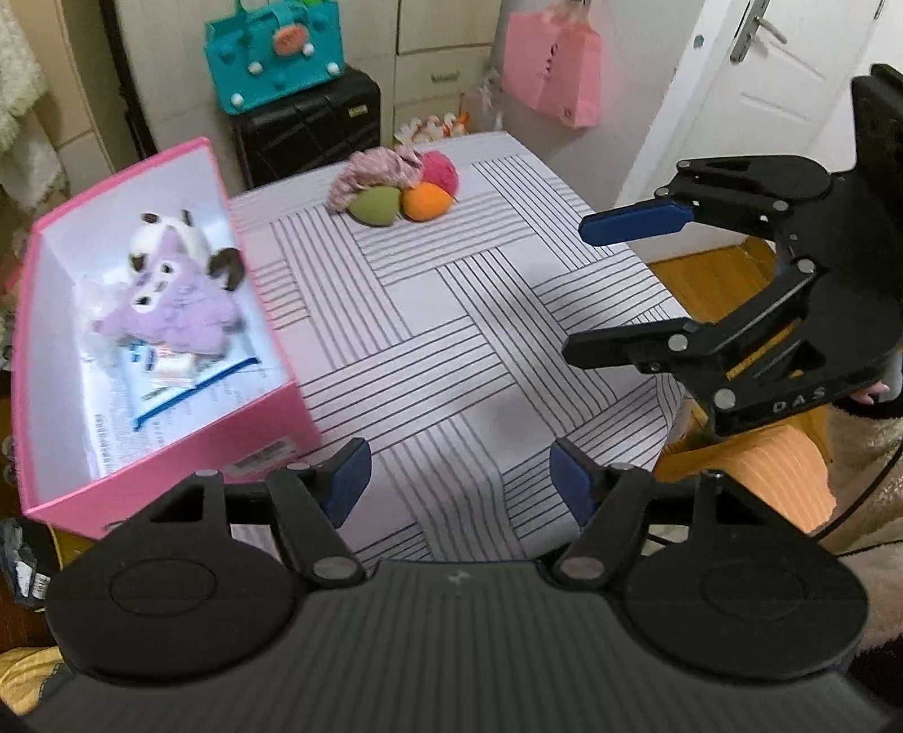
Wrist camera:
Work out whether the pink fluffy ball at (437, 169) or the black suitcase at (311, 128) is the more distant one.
The black suitcase.
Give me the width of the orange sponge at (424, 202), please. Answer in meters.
0.047 m.
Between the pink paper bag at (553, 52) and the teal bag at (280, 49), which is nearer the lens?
The teal bag.
